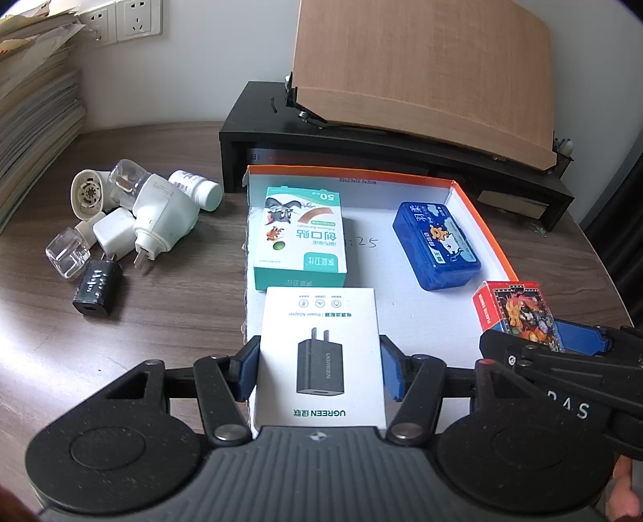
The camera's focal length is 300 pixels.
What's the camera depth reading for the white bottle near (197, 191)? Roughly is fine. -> 272 millimetres
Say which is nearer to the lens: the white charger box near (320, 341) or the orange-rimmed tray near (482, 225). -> the white charger box
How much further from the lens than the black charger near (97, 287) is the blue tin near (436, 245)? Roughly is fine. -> 60 millimetres
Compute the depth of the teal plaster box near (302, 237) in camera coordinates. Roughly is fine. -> 238 millimetres
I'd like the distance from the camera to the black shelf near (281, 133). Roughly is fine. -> 265 millimetres
